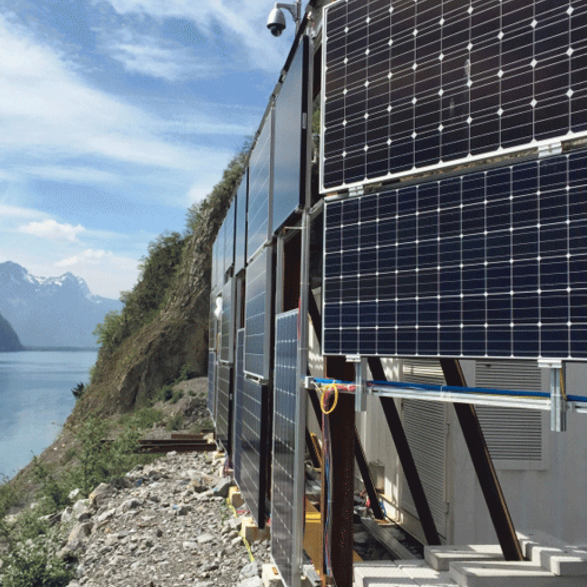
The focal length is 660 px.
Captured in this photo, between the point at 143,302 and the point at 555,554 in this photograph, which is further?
the point at 143,302

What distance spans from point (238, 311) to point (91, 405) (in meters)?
28.7

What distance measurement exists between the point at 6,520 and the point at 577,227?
1687 cm

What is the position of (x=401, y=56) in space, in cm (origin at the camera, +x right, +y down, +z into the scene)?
(80, -175, 489)

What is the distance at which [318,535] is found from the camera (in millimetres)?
6940

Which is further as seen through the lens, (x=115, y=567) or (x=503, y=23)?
(x=115, y=567)

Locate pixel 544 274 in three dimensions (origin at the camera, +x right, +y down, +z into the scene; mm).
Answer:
(1452, -109, 3822)

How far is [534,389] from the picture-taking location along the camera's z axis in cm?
802

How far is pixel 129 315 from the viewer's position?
43322mm

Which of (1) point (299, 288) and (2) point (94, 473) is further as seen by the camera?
(2) point (94, 473)

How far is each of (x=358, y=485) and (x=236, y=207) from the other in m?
5.62

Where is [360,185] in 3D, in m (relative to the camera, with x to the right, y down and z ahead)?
(0.52, -0.84, 5.14)

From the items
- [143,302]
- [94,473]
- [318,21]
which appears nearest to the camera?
[318,21]

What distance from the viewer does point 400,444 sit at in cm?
656

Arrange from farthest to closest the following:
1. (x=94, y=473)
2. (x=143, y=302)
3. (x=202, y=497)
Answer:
1. (x=143, y=302)
2. (x=94, y=473)
3. (x=202, y=497)

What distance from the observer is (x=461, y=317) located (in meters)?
4.24

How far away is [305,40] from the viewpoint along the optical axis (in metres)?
6.18

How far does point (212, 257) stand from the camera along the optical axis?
2046 centimetres

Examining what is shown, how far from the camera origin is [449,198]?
4418 mm

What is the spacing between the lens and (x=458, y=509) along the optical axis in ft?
25.0

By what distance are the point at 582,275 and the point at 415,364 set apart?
5148 mm

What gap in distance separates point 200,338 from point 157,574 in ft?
91.1

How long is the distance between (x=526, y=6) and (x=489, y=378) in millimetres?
4840
